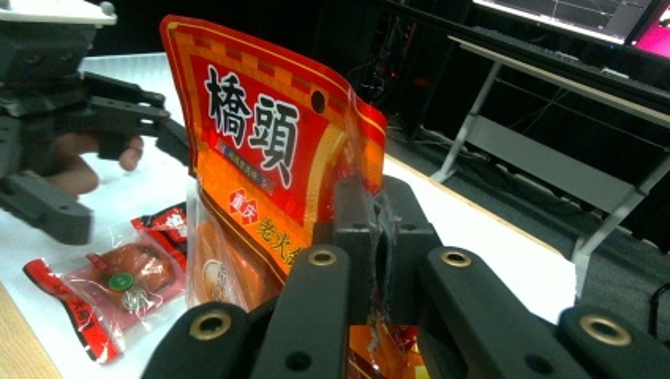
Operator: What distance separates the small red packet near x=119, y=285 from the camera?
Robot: 27.7 centimeters
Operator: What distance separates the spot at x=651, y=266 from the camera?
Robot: 167.9 centimeters
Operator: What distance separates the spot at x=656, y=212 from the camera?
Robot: 173.0 centimeters
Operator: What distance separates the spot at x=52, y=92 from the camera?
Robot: 20.9 centimeters
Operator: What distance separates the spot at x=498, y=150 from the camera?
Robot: 172.8 centimeters
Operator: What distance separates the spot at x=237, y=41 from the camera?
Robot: 11.7 centimeters
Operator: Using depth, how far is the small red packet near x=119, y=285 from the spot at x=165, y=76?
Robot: 36.5 centimeters
